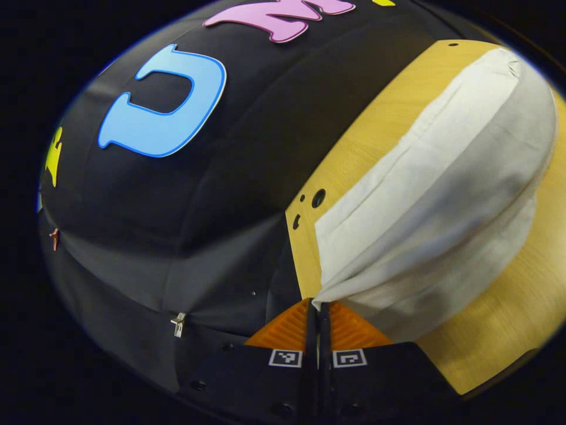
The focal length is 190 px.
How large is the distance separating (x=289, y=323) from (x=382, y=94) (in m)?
0.677

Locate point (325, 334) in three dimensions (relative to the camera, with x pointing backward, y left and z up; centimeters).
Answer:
(-8.0, -1.9, -7.5)

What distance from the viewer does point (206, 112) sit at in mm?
352

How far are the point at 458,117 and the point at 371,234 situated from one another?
0.290m

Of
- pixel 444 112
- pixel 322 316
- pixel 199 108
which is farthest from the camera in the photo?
pixel 199 108

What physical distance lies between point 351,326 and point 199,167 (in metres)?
0.505

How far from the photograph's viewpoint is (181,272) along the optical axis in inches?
22.08

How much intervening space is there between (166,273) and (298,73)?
0.804 meters

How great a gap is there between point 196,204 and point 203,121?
0.875 ft

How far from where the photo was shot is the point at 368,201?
324mm

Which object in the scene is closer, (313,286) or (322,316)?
(322,316)

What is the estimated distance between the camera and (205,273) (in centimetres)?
58.7

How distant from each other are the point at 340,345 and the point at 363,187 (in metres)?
0.342

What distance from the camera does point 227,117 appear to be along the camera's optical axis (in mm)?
403

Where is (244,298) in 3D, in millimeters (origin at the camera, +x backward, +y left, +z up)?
(-593, 148, -336)

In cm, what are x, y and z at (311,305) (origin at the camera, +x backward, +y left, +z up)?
(-12.1, -1.7, -7.6)

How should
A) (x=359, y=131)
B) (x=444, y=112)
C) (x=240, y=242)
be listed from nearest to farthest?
1. (x=444, y=112)
2. (x=359, y=131)
3. (x=240, y=242)

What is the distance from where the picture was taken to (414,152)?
10.02 inches

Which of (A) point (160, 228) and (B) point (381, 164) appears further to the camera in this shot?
(A) point (160, 228)

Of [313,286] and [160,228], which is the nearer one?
[313,286]

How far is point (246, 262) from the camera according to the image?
0.650 metres

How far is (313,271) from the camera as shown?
0.390 meters

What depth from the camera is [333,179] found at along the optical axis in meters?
0.491
